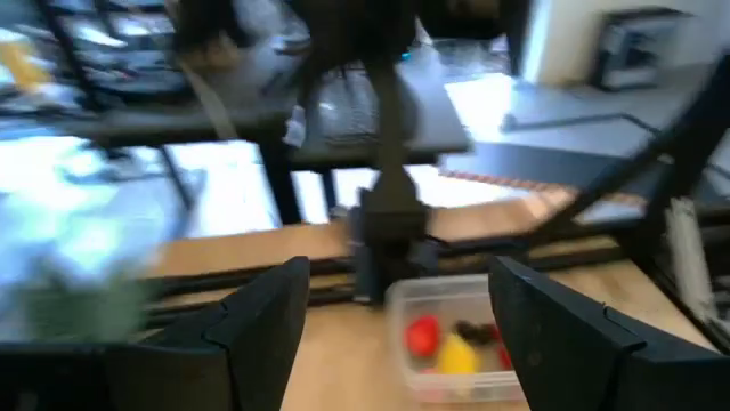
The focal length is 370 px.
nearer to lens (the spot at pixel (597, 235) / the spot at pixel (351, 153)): The spot at pixel (597, 235).
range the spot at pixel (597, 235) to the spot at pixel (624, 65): 3.3 m.
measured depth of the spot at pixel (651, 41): 3.0 m.
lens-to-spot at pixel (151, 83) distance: 0.8 m.
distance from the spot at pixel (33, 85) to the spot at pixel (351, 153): 1.6 m.
